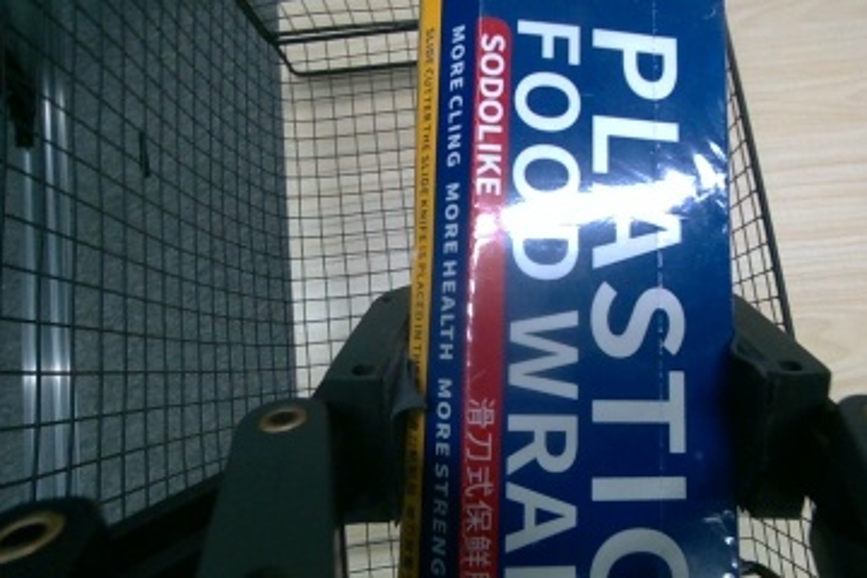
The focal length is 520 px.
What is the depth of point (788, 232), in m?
0.363
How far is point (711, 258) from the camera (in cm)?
8.5
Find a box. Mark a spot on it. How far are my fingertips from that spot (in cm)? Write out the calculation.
Where the fingertips would meet: at (548, 324), depth ≈ 11.4 cm
Box: at (569, 456), depth ≈ 7.7 cm
Ahead = object depth − fingertip depth = 7.7 − 11.4 = -3.7 cm
Right of the fingertips ≈ 0.0 cm
Down from the fingertips ≈ 1.7 cm
Straight-line distance = √(ahead² + right² + down²) = √((-3.7)² + 0.0² + 1.7²) = 4.1 cm
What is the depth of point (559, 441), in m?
0.077
